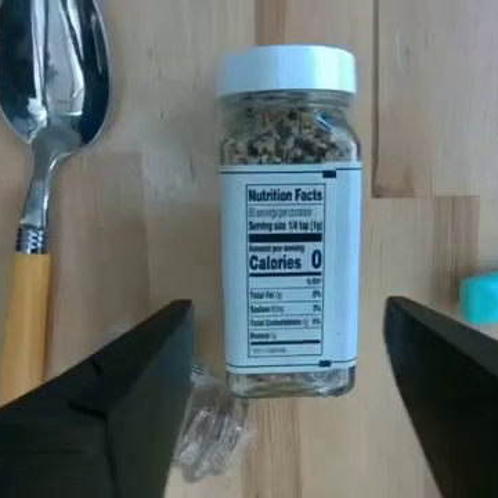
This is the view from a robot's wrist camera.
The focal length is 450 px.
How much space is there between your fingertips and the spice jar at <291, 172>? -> ~4.4 centimetres
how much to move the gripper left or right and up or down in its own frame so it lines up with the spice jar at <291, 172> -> left by 0.1 centimetres, up by 3.0 centimetres
